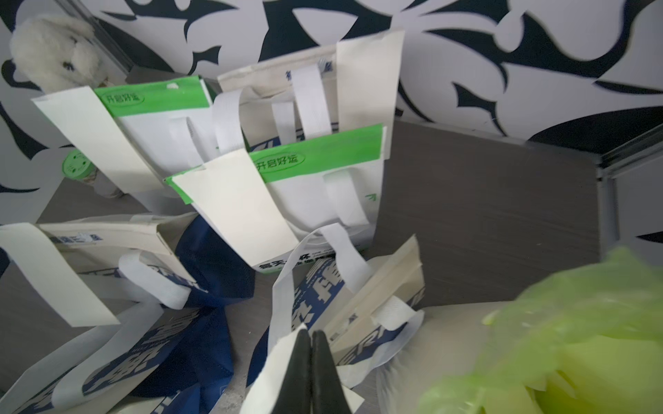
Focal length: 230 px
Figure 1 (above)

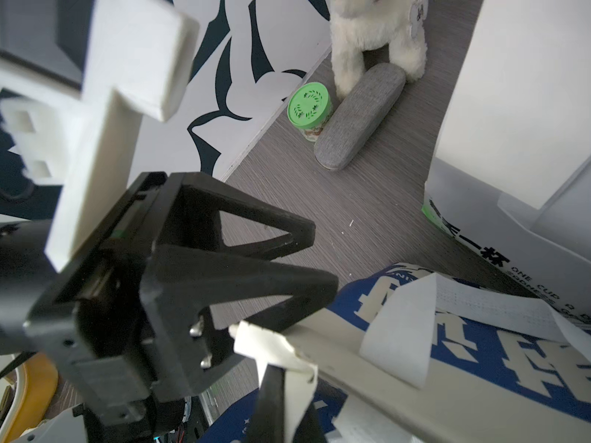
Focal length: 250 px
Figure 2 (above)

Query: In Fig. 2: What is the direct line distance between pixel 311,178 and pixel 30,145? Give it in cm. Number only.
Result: 33.7
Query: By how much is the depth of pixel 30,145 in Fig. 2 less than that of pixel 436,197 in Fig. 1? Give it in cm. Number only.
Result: 36.6
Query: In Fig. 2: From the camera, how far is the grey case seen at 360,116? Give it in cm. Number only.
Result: 33.6
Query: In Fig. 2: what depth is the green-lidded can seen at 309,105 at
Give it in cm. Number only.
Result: 36.7
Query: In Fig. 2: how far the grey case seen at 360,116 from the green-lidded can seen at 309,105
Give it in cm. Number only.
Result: 7.8
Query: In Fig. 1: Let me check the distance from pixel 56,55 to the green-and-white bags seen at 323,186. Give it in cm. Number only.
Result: 50.7
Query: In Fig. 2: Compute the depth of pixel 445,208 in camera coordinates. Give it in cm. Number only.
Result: 22.0
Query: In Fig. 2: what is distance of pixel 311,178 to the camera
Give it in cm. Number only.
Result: 39.8
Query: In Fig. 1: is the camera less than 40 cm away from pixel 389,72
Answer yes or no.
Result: yes
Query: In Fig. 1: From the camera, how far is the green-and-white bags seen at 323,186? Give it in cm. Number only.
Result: 21.3
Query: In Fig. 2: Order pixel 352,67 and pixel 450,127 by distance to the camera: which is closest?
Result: pixel 450,127
